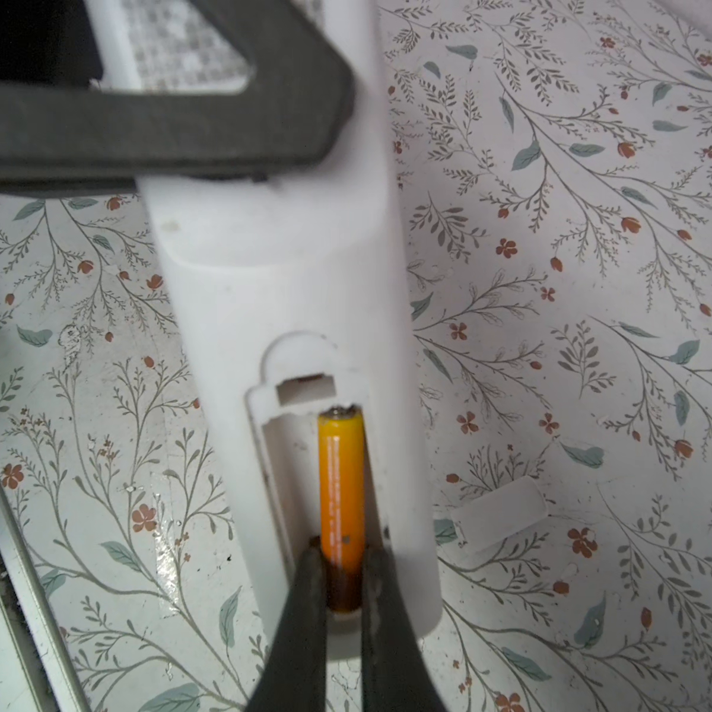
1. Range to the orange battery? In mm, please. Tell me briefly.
Somewhere near 83 mm.
